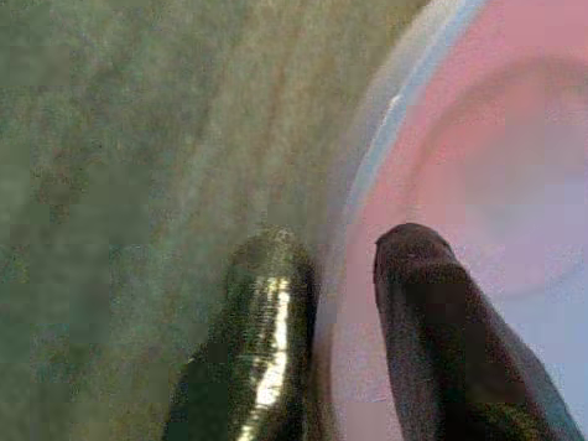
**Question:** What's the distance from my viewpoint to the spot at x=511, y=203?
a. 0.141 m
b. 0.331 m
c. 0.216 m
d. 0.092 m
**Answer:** a.

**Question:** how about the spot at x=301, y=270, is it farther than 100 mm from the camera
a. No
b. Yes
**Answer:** a.

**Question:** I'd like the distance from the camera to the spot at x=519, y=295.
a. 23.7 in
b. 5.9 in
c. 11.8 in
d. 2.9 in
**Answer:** b.

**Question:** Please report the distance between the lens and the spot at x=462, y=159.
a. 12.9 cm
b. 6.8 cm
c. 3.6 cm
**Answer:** a.

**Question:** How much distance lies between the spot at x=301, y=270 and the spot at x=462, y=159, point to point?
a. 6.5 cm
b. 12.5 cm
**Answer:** a.

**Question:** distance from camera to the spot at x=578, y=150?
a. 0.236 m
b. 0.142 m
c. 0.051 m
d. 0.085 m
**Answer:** b.

